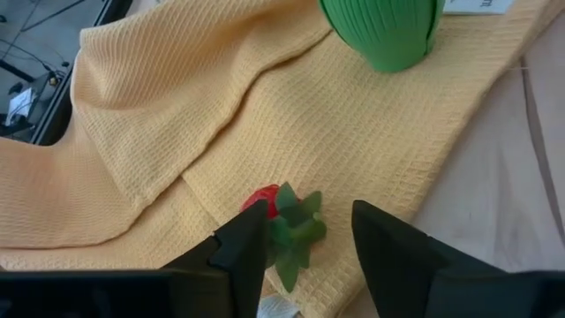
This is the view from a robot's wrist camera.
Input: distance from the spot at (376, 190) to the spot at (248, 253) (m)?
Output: 0.07m
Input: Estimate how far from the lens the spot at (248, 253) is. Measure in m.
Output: It's roughly 0.07m from the lens.
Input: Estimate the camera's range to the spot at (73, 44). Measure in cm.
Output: Approximately 262cm.
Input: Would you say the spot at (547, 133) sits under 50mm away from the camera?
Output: no
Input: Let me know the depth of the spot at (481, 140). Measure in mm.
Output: The spot at (481, 140) sits about 124mm away.
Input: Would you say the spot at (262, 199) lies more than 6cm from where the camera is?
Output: yes
